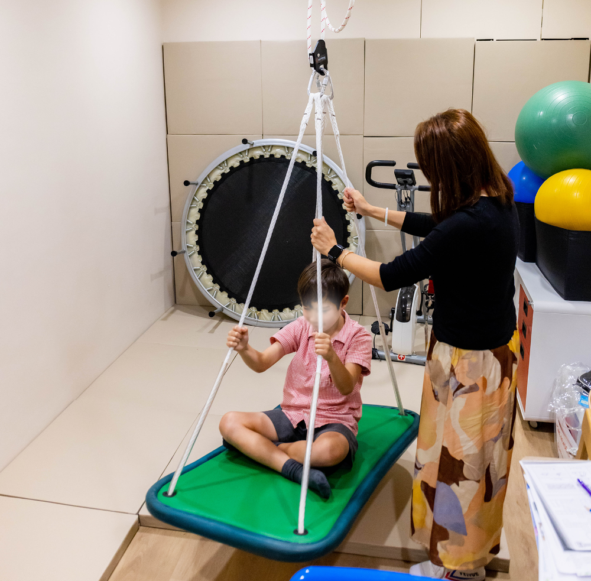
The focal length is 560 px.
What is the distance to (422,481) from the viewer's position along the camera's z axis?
1.70 meters

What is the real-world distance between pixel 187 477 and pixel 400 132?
2.62m

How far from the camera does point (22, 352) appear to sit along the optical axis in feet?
7.91

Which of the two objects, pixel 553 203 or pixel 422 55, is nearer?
pixel 553 203

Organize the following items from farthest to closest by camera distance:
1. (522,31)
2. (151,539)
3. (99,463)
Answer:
(522,31) > (99,463) > (151,539)

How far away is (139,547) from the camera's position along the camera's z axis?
194 cm

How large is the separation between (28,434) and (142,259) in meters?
1.42

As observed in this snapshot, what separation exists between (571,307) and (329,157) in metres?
1.86

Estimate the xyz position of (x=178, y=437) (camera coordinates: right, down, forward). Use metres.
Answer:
(-0.52, 0.66, 2.52)

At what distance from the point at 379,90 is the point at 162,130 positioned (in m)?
1.48

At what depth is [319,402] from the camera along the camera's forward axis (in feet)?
6.57

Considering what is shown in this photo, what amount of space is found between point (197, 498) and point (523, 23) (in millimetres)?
3267

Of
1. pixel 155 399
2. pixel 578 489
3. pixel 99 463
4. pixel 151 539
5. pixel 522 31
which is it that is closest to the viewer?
pixel 578 489

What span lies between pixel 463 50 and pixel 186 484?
9.75 ft

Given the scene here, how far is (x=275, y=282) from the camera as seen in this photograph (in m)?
3.71

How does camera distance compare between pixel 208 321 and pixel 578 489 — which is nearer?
pixel 578 489

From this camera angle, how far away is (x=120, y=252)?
3287 millimetres

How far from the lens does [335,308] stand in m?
1.95

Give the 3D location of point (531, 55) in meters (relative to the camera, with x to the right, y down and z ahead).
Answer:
(1.41, -1.41, 3.36)

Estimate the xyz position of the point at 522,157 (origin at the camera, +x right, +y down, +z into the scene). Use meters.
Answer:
(1.18, -0.69, 2.90)

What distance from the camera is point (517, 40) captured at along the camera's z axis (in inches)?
132

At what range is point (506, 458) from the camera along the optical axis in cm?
165

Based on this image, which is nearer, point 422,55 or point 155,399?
point 155,399
